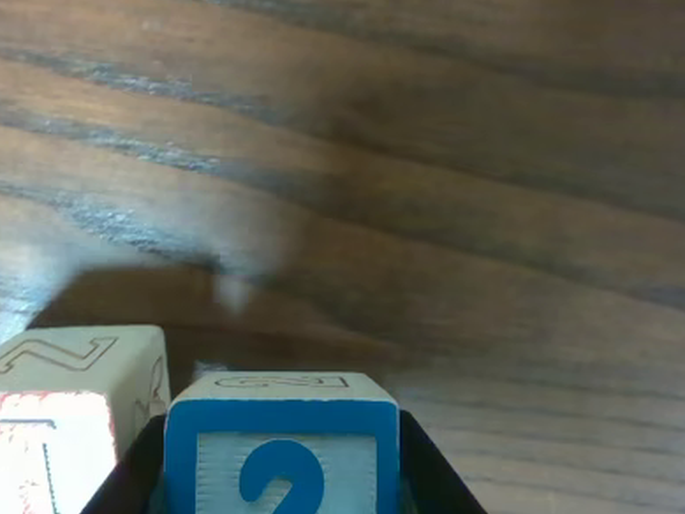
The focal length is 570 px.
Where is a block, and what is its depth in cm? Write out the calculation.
Pixel: (282, 463)
Endpoints: (164, 470), (398, 470)
Span in pixels = 398 - 164 = 234 px
True span: about 3.1 cm
Depth = focal length * true span / span in pixels = 570 * 3.1 / 234 = 7.6 cm
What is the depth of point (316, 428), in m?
0.08
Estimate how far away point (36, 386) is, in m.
0.09
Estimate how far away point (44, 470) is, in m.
0.09
